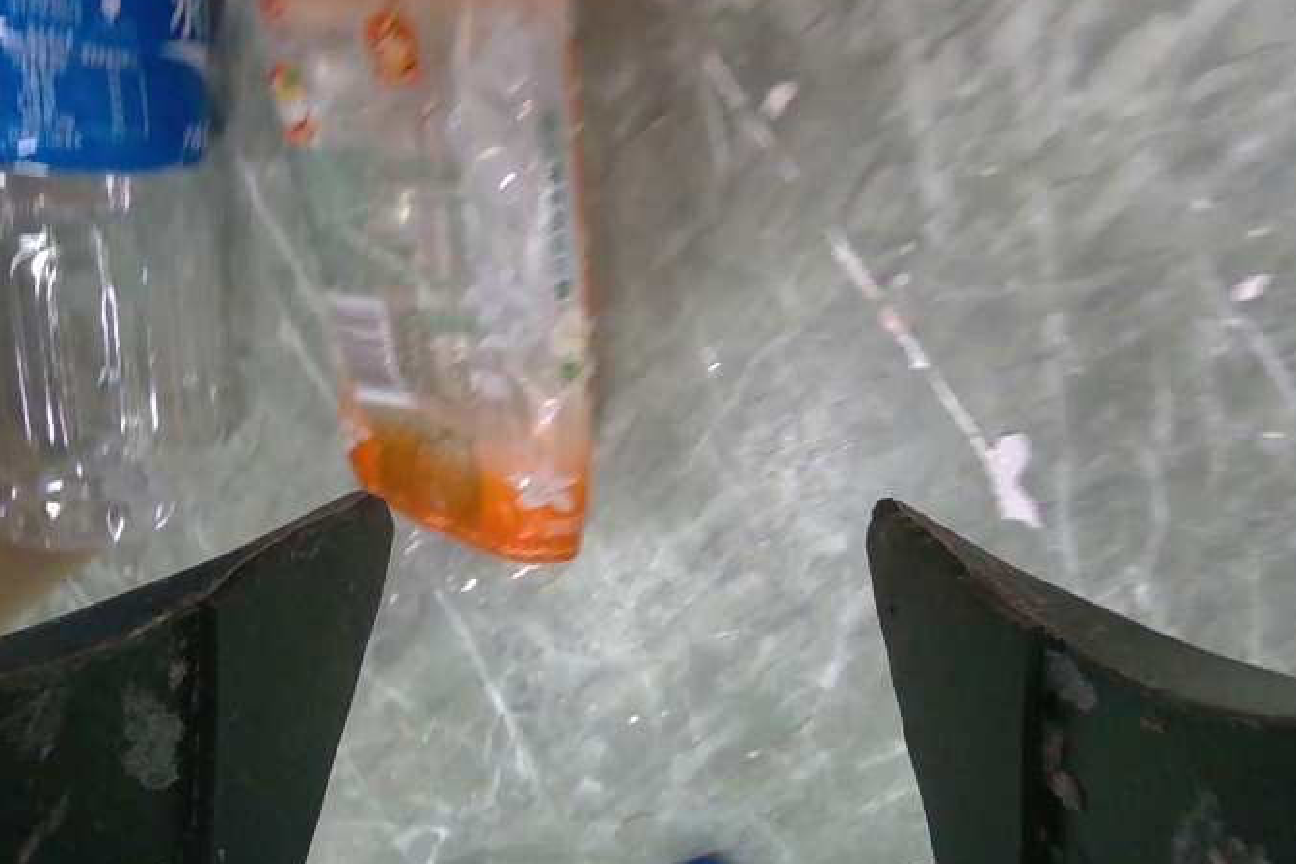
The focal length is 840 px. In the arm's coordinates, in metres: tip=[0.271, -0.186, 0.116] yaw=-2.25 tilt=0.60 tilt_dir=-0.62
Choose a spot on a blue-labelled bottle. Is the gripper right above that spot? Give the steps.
Blue-labelled bottle: pixel (45, 41)
Where the gripper would land: (655, 373)
Gap right in the image ≈ -0.124 m
Gap up in the image ≈ 0.084 m
Image right, in the arm's axes = (cos(yaw), sin(yaw)) = (cos(-2.25), sin(-2.25)) = (-0.628, -0.778)
Image up, in the arm's axes = (-sin(yaw), cos(yaw)) = (0.778, -0.628)
Move = gap right × image right + gap up × image up = -0.124 × (-0.628, -0.778) + 0.084 × (0.778, -0.628) = (0.143, 0.044) m
Goal = tip + move = (0.271, -0.186) + (0.143, 0.044) = (0.414, -0.142) m
Distance to move = √(0.143² + 0.044²) = 0.150 m
Lined up (within 0.02 m)? 0.150 ≥ 0.02, so no
